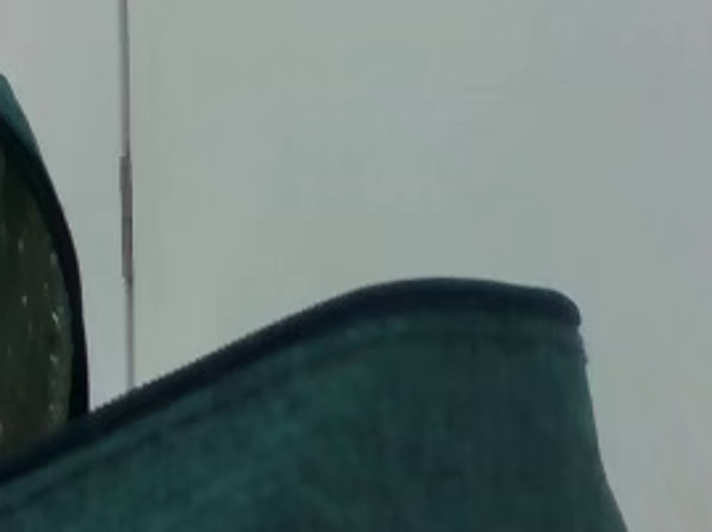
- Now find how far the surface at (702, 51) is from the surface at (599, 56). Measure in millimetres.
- 28 millimetres.
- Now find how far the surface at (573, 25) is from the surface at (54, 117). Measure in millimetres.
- 225 millimetres.
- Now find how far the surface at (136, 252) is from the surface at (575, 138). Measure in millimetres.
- 188 millimetres.
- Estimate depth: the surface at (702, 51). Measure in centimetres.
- 36.9 centimetres.
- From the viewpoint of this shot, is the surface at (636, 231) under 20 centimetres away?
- No.
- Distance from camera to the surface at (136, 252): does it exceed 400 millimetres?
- Yes.
